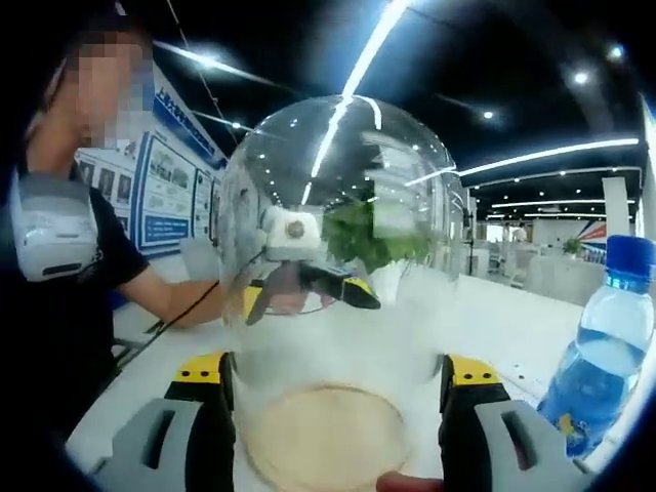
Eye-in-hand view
**Tell me the distance from the viewpoint to the point at (196, 142). [m]**
Close to 2.3m.

**How much larger is the depth of the point at (256, 91) than that of the point at (171, 353) in m?**
1.9m more distance.

**Who's closer to the camera, the point at (480, 145) or the point at (364, 91)?**
Looks like the point at (364, 91).

